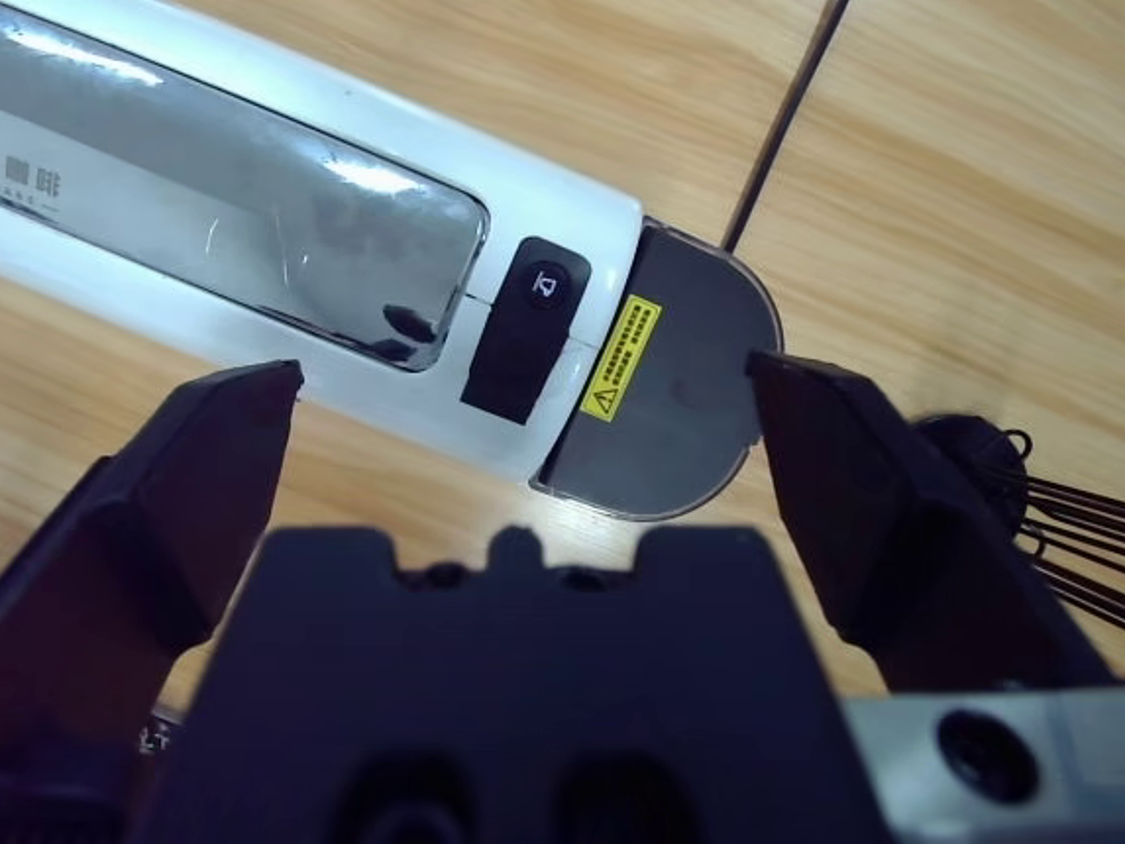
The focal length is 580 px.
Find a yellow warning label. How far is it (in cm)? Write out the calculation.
Pixel: (625, 348)
Edge pixels: (595, 415), (646, 300)
Apparent size = sqrt((646 - 595)**2 + (415 - 300)**2) = 126 px
Actual size ~ 4.4 cm
Distance = focal length * actual size / apparent size = 580 * 4.4 / 126 = 20.3 cm
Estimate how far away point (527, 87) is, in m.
0.36
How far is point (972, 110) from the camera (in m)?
0.36
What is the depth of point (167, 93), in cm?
14.7
